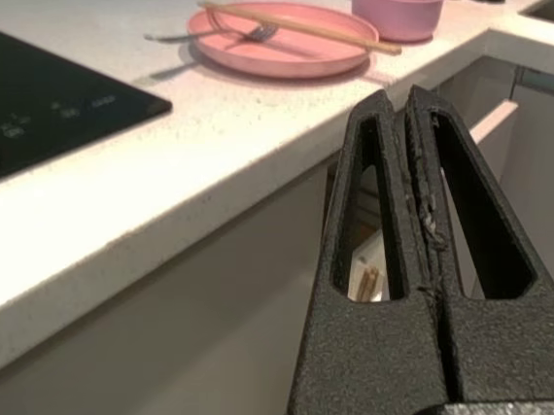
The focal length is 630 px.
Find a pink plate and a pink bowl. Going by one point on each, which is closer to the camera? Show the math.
Pink plate: at (312, 60), depth ≈ 59.3 cm
Pink bowl: at (398, 2), depth ≈ 72.1 cm
Compare the depths: 59.3 < 72.1
Answer: pink plate
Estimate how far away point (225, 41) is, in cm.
65.6
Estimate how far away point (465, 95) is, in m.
0.89
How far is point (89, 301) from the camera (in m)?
0.35
